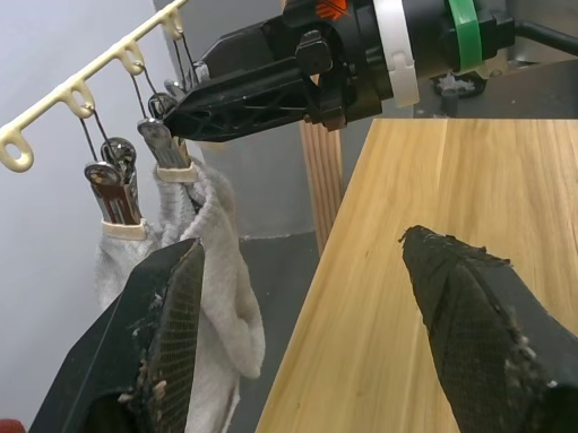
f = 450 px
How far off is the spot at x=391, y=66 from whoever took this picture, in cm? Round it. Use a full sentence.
The depth of the spot at x=391, y=66 is 16 cm.
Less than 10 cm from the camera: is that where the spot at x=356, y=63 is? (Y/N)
N
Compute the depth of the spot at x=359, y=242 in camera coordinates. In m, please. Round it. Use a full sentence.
Looking through the camera, the spot at x=359, y=242 is about 0.45 m away.
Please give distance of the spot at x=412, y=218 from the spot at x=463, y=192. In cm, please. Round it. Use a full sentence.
Taking depth into account, the spot at x=412, y=218 and the spot at x=463, y=192 are 6 cm apart.
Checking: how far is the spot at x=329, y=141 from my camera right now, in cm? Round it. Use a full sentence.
Along the camera's viewing axis, the spot at x=329, y=141 is 56 cm out.
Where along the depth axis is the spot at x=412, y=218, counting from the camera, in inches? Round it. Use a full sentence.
The camera is separated from the spot at x=412, y=218 by 18 in.
